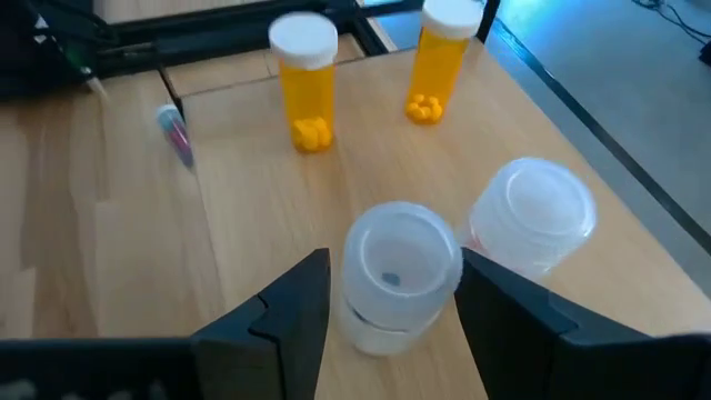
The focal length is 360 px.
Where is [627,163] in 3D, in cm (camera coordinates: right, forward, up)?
(114.8, 154.8, 16.0)

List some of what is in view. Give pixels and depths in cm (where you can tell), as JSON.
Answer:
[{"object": "clear white-capped bottle", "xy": [398, 272]}, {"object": "shelf", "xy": [222, 222], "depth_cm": 16.1}]

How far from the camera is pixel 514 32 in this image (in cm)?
200.7

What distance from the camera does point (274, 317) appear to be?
6.5cm

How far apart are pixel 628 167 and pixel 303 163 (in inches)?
70.81

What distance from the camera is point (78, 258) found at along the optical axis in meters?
0.295

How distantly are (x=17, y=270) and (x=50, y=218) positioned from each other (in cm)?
4.8

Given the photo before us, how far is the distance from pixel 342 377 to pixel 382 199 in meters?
0.080

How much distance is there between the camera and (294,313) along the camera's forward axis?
0.067m

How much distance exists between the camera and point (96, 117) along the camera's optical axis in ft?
1.232

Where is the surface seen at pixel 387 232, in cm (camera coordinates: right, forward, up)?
(0.7, 9.7, -0.9)

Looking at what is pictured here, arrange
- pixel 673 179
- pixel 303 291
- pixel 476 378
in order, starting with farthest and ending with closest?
1. pixel 673 179
2. pixel 476 378
3. pixel 303 291

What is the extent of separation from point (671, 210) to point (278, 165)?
1792mm

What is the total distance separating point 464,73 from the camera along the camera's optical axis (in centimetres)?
22.8

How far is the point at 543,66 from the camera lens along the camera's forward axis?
186.4 cm

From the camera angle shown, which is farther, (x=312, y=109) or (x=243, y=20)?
(x=243, y=20)

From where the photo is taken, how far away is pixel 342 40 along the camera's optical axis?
47.7 cm

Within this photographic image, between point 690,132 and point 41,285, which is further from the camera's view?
point 690,132
